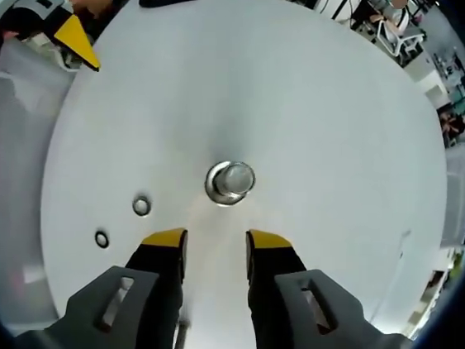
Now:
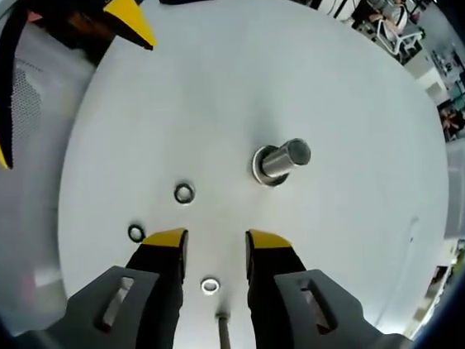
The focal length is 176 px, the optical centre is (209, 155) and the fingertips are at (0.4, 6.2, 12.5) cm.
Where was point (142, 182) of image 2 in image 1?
[106, 192]
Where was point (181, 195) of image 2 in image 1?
[139, 208]
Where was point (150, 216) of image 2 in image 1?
[113, 224]
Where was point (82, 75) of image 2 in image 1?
[61, 85]
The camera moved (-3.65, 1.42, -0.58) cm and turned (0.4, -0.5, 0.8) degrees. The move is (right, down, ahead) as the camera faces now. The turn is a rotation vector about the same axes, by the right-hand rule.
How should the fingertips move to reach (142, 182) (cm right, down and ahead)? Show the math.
Match in image 1: (106, 192)
Lens distortion: too large to triangulate
Estimated depth ≈ 15.7 cm
Right of the camera ≈ -6.3 cm
Down from the camera ≈ 2.6 cm
Offset = (right, down, depth) - fingertips = (-6.3, 2.6, 15.7) - (0.4, 6.2, 12.5) = (-6.7, -3.6, 3.2) cm
If I closed now, would that point be between the fingertips? no
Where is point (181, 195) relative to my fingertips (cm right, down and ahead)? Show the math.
Match in image 1: (139, 208)
Lens distortion: too large to triangulate
Estimated depth ≈ 15.4 cm
Right of the camera = (x - centre x) * depth / focal length = (181 - 209) * 15.4 / 176 = -2.4 cm
Down from the camera = (y - centre y) * depth / focal length = (195 - 155) * 15.4 / 176 = 3.5 cm
Offset = (right, down, depth) - fingertips = (-2.4, 3.5, 15.4) - (0.4, 6.2, 12.5) = (-2.8, -2.7, 2.9) cm
If I closed now, would that point be between the fingertips? no
